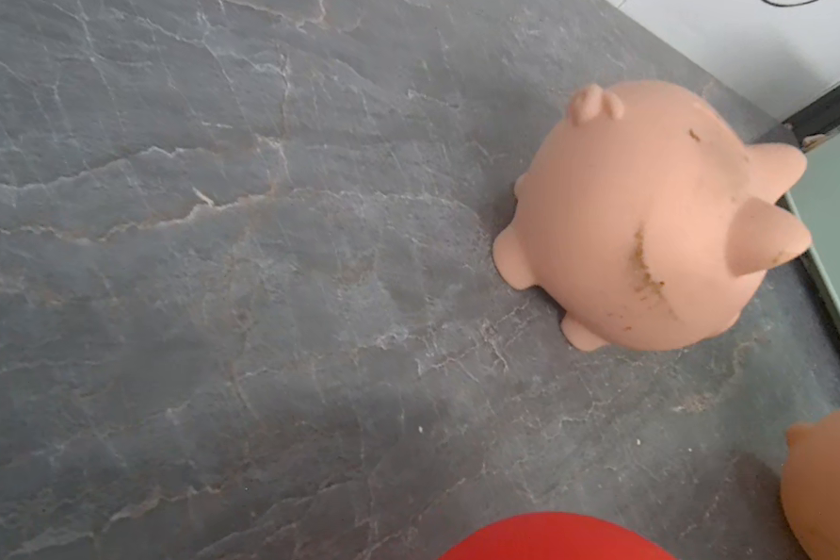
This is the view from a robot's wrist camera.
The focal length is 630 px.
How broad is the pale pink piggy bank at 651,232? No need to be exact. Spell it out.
One hundred six millimetres

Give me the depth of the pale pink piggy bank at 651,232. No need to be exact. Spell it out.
Two hundred forty-eight millimetres

